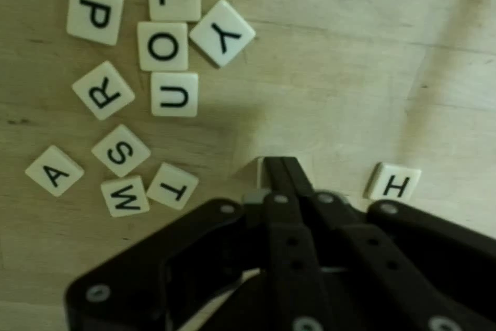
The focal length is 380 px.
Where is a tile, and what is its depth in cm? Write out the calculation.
Pixel: (223, 33)
Edges: (203, 51), (240, 15)
Size in the image = sqrt((240 - 203)^2 + (51 - 15)^2) = 52 px
Real size ≈ 1.9 cm
Distance = focal length * real size / size in the image = 380 * 1.9 / 52 = 13.9 cm
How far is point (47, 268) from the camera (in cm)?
19.9
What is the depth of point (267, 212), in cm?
11.8
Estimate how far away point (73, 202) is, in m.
0.181
